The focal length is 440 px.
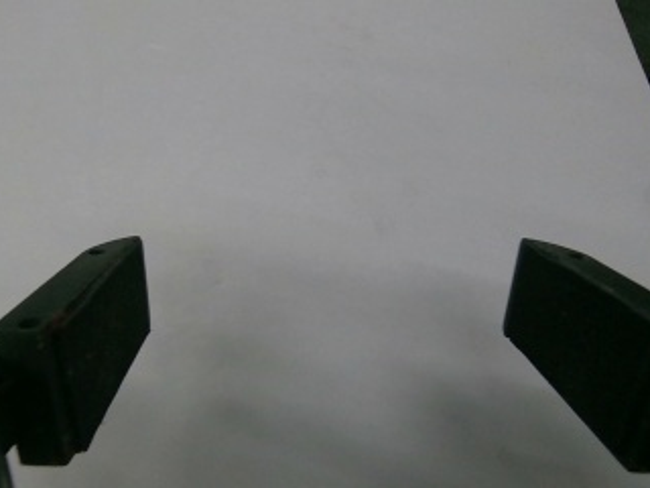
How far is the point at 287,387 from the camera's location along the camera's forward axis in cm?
11.5

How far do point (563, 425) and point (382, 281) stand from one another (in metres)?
0.058

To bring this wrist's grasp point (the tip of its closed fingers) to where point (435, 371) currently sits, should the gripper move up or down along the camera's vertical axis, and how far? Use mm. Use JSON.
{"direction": "down", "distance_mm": 28}

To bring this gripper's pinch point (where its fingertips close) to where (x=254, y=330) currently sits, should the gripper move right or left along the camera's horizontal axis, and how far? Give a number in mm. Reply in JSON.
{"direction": "left", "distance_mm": 19}

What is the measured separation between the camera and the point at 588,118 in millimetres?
186

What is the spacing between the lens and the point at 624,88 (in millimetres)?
200

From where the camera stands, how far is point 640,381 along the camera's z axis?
70 mm

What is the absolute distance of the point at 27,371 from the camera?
0.190ft

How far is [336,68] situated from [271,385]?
0.467 feet

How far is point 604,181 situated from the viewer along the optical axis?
0.166 meters

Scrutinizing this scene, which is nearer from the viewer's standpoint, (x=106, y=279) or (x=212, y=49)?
(x=106, y=279)

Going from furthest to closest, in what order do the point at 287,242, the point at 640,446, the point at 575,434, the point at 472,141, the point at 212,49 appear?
the point at 212,49
the point at 472,141
the point at 287,242
the point at 575,434
the point at 640,446

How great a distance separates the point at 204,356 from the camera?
0.387 ft

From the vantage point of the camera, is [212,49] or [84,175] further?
[212,49]

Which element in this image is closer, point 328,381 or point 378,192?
point 328,381

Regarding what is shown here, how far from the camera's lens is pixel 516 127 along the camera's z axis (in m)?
0.180

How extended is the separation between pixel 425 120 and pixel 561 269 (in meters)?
0.108

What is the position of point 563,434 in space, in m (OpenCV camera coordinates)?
(0.059, 0.047, 0.115)

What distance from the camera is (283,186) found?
0.510ft

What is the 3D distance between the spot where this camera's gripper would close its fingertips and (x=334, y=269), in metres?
0.025

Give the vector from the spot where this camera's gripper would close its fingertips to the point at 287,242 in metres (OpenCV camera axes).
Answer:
(-0.011, -0.007, 0.029)

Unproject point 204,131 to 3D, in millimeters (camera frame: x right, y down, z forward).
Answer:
(-47, -44, 169)

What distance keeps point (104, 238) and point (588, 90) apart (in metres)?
0.203

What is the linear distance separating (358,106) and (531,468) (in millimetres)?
137

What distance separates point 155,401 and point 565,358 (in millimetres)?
94

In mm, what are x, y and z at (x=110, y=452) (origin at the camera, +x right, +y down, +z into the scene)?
(-52, 51, 103)

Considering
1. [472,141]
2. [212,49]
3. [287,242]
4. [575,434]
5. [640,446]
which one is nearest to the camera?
[640,446]
